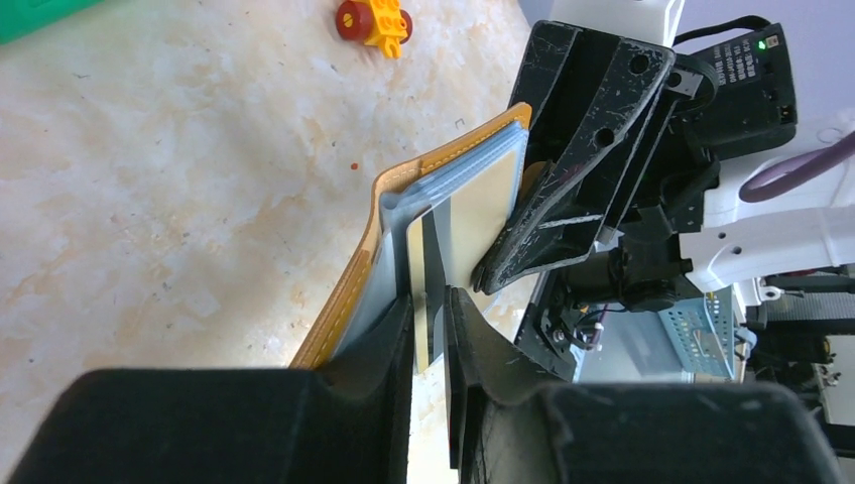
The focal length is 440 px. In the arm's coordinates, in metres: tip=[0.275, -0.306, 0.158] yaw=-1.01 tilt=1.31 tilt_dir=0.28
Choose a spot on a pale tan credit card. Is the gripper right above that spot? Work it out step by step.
Pale tan credit card: at (474, 217)
Where the gripper would land: (248, 331)
Gap right in the picture ≈ 0.004 m
Gap up in the picture ≈ 0.027 m
Picture right, in the arm's axes = (cos(yaw), sin(yaw)) = (cos(-1.01), sin(-1.01)) = (0.532, -0.847)
Picture up, in the arm's axes = (-sin(yaw), cos(yaw)) = (0.847, 0.532)
Move = gap right × picture right + gap up × picture up = 0.004 × (0.532, -0.847) + 0.027 × (0.847, 0.532) = (0.025, 0.011) m
Goal = tip + move = (0.275, -0.306) + (0.025, 0.011) = (0.300, -0.295) m
Length of the move = √(0.025² + 0.011²) = 0.027 m
Lined up (within 0.02 m)? 0.027 ≥ 0.02, so no
